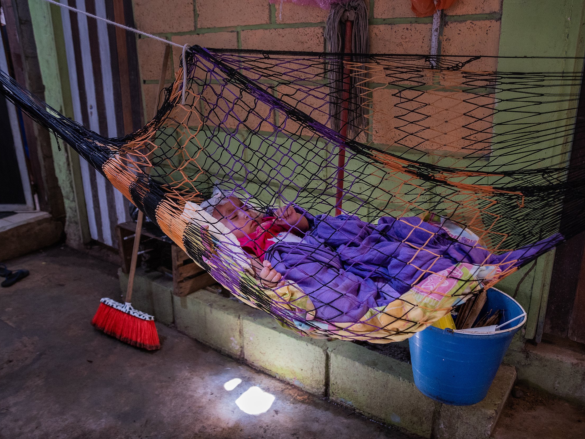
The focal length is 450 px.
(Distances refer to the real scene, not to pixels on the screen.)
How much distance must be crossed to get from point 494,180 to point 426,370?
65cm

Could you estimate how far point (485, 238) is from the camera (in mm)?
1411

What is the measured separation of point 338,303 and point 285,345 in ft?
2.43

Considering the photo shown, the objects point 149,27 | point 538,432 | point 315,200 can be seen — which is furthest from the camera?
point 149,27

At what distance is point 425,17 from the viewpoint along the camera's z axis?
1.57m

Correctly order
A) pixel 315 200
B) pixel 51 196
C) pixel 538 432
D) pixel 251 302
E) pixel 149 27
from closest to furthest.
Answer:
pixel 251 302, pixel 538 432, pixel 315 200, pixel 149 27, pixel 51 196

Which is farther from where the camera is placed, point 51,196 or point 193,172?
point 51,196

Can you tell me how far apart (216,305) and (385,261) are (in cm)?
101

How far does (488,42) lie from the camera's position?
4.86 ft

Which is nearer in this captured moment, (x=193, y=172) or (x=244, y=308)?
(x=244, y=308)

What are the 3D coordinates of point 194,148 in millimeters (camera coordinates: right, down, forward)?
(-527, -382, 2405)

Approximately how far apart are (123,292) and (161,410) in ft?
3.02

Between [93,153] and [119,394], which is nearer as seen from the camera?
[93,153]

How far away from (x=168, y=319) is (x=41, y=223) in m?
1.56

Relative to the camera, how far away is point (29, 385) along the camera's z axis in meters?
1.82

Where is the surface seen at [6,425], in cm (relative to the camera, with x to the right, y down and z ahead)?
(-103, 75, 161)

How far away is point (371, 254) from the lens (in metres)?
1.32

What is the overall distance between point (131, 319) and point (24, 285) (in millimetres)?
1066

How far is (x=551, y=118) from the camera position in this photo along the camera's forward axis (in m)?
1.41

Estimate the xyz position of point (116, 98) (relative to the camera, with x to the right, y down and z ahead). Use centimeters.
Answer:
(-104, -71, 264)

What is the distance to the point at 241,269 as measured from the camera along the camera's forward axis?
4.03 feet

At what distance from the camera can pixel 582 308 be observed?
160 cm

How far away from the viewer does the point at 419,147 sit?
65.8 inches
